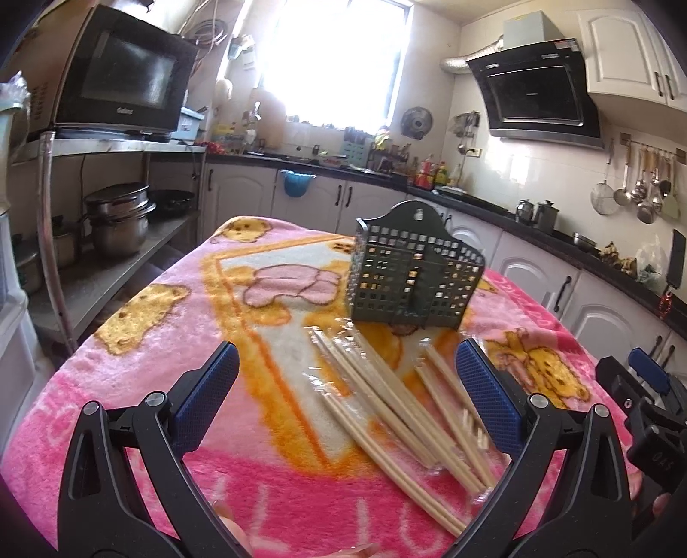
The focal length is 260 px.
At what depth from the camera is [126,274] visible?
55.0 cm

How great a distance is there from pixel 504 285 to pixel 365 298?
519 mm

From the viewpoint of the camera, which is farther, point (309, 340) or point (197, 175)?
point (197, 175)

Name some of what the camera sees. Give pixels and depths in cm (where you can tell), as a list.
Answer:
- pink blanket-covered table (150, 326): 23.5 cm
- dark perforated utensil holder (412, 275)
- microwave (120, 73)

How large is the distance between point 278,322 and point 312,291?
0.328ft

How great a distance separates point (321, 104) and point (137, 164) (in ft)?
4.73

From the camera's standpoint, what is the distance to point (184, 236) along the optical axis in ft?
4.35

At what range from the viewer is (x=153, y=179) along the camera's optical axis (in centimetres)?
118.8

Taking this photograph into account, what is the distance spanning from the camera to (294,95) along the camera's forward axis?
1.72 meters

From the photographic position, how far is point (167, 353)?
21.0cm

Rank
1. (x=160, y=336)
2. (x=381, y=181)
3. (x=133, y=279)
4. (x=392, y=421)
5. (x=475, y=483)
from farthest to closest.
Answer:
(x=381, y=181) → (x=133, y=279) → (x=160, y=336) → (x=392, y=421) → (x=475, y=483)

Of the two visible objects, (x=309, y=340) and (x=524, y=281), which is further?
(x=524, y=281)

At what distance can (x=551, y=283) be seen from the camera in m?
0.69

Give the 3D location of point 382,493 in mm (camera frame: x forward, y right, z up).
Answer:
(135, 27, -152)

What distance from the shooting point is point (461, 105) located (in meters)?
1.81

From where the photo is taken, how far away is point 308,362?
254mm

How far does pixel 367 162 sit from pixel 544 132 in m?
1.37

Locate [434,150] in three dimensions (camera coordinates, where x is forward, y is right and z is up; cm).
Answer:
(206.8, 80.8, 108.7)
